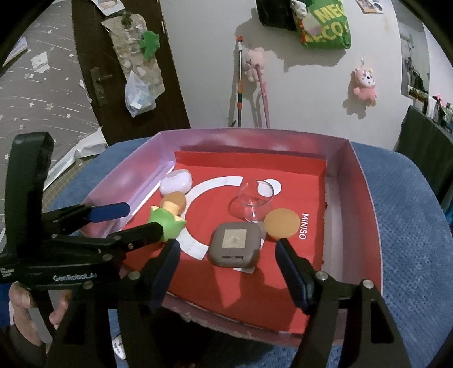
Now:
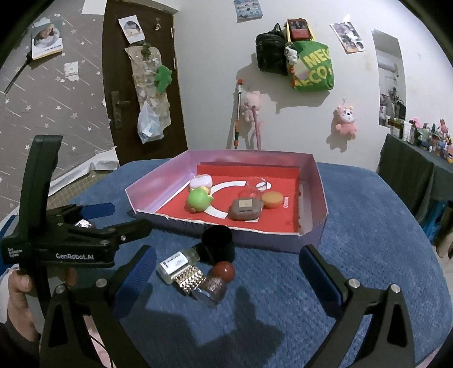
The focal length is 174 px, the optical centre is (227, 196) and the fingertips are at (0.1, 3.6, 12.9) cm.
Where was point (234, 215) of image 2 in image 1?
[214, 260]
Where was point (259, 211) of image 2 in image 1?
[256, 254]
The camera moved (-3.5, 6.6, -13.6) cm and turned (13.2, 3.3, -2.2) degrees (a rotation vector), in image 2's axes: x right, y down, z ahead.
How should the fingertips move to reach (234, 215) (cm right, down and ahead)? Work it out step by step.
In image 1: (214, 260)
Lens distortion: small
Corrected for the turn = (214, 260) rotated by (-13.2, -3.3, 2.2) degrees = (198, 311)
Disparity in y = 311 - 215 = 96 px
Pixels from centre = 311 - 196 = 115 px
Depth = (focal length × move down - pixels from centre × move ahead) / disparity = (174 × 6.6 - 115 × (-13.6)) / 96 = (1148.4 - (-1564)) / 96 = 2712.4 / 96 = 28.3 cm
Right of the camera = (x - centre x) × depth / focal length = (234 - 227) × 28.3 / 174 = 1.1 cm
Down from the camera = (y - centre y) × depth / focal length = (215 - 196) × 28.3 / 174 = 3.1 cm
From the fingertips = (right, down, depth) - fingertips = (1.1, 3.1, 28.3) - (0.1, 3.6, 12.9) = (1.0, -0.5, 15.4) cm
Is that point where the fingertips would close? no
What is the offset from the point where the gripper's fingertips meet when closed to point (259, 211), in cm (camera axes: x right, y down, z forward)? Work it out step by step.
In image 1: (256, 254)
Lens distortion: small
Corrected for the turn = (256, 254) rotated by (-13.2, -3.3, 2.2) degrees = (245, 304)
Disparity in y = 304 - 211 = 93 px
Pixels from centre = 304 - 196 = 108 px
Depth = (focal length × move down - pixels from centre × move ahead) / disparity = (174 × 6.6 - 108 × (-13.6)) / 93 = (1148.4 - (-1468.8)) / 93 = 2617.2 / 93 = 28.1 cm
Right of the camera = (x - centre x) × depth / focal length = (259 - 227) × 28.1 / 174 = 5.2 cm
Down from the camera = (y - centre y) × depth / focal length = (211 - 196) × 28.1 / 174 = 2.4 cm
From the fingertips = (right, down, depth) - fingertips = (5.2, 2.4, 28.1) - (0.1, 3.6, 12.9) = (5.1, -1.2, 15.2) cm
Is that point where the fingertips would close? no
